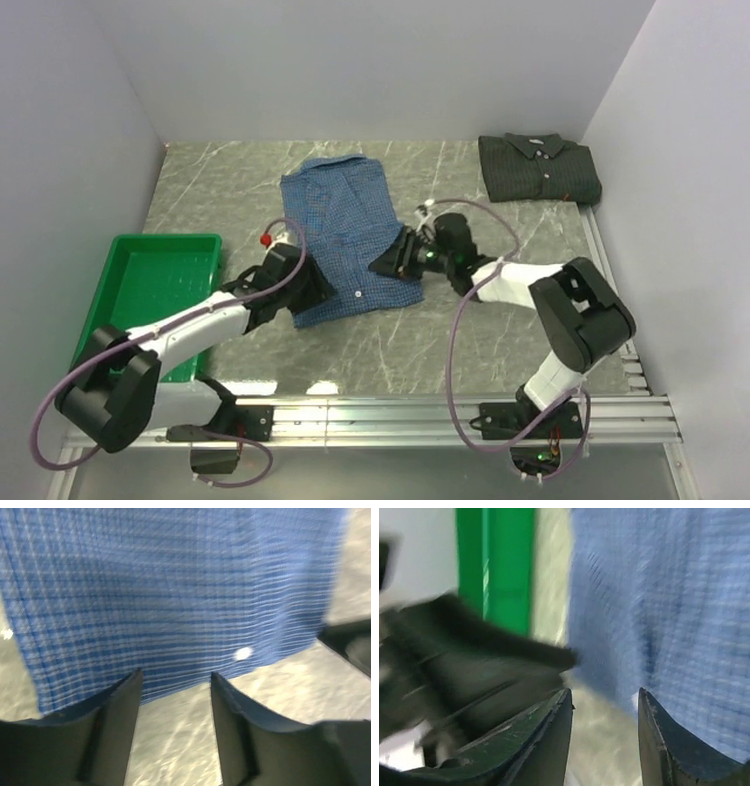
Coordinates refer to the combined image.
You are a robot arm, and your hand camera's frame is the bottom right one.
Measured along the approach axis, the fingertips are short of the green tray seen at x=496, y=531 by 12.2in.
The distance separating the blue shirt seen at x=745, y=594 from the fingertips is 3.6in.
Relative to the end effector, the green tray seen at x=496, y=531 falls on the left.
